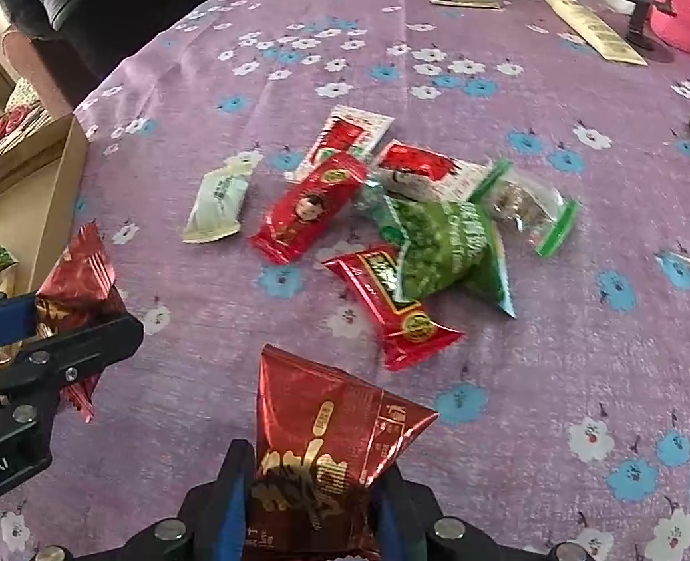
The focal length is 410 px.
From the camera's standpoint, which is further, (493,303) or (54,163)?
(54,163)

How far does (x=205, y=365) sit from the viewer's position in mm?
179

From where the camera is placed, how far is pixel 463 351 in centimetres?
16.3

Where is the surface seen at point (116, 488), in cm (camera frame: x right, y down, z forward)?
(-10.4, 9.2, 14.8)

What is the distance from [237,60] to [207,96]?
0.065 m

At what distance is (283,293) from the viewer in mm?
195

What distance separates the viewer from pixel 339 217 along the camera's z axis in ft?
0.708

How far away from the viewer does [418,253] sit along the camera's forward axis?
16.6 centimetres

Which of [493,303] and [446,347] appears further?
[493,303]

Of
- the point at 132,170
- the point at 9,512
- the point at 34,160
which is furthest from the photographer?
the point at 34,160

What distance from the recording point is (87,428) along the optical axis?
168 mm

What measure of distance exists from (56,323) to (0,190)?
0.352 m

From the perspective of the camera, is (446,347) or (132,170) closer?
(446,347)

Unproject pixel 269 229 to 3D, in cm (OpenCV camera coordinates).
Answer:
(-3.7, -2.6, 19.9)

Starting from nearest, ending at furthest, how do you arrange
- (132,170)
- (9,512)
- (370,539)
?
(370,539) < (9,512) < (132,170)

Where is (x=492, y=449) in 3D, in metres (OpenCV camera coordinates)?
(0.057, 0.062, 0.138)

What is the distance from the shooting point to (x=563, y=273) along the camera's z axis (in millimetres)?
175

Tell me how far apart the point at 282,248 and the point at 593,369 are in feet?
0.504

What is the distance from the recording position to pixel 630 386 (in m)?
0.139

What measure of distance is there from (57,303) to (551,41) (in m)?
0.420

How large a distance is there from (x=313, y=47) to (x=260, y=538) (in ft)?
1.251

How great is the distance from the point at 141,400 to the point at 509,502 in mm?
169

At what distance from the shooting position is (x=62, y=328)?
126 mm
